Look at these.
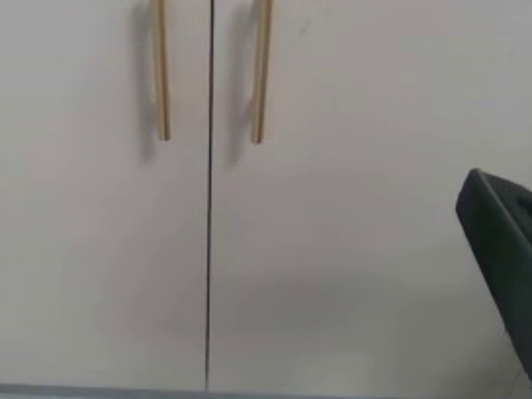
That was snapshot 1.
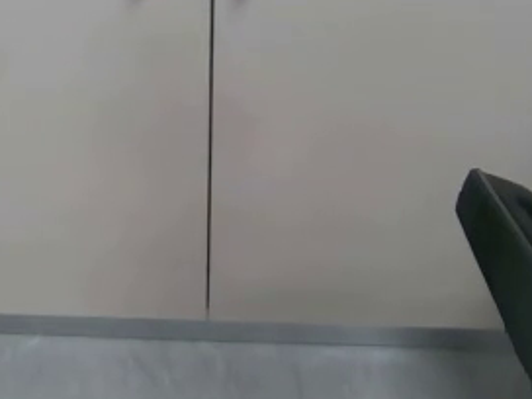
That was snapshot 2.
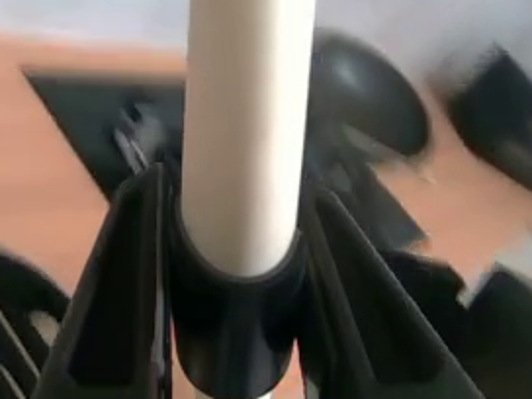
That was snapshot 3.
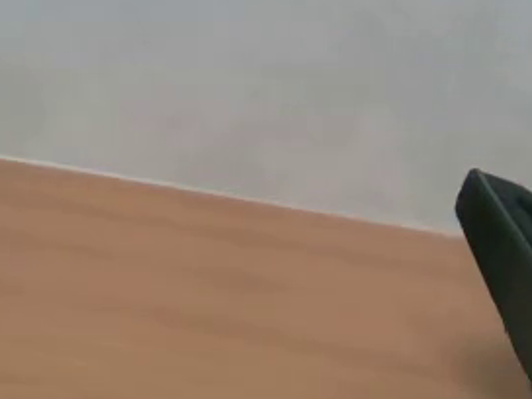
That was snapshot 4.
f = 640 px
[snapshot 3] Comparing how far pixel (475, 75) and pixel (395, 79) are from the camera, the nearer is pixel (395, 79).
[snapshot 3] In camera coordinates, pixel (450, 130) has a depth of 67.9 in.
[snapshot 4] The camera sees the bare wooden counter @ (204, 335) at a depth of 27.3 in.
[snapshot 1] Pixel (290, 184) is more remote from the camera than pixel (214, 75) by 3.7 in.
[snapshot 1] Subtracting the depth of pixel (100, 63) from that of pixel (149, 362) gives 12.7 in.
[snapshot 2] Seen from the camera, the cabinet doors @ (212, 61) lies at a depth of 21.7 in.
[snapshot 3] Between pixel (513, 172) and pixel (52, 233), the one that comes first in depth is pixel (52, 233).
